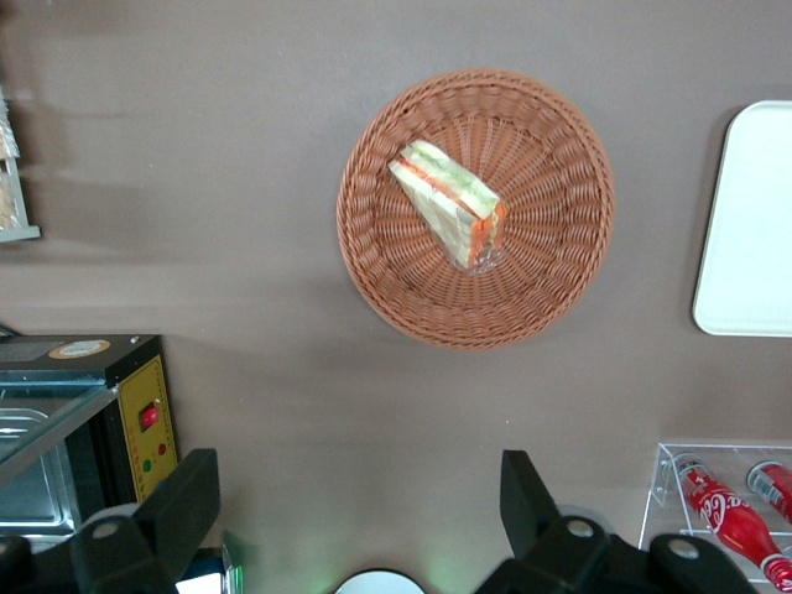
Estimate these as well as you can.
Measure longest side of the sandwich.
A. 7cm B. 11cm C. 17cm
C
What's the actual width across the basket?
A. 29cm B. 122cm C. 76cm D. 47cm
A
Please give distance of the basket at (371, 274) from the tray at (748, 223).
A. 73cm B. 44cm C. 26cm
B
The tray or the sandwich: which one is nearer the camera?
A. the sandwich B. the tray
A
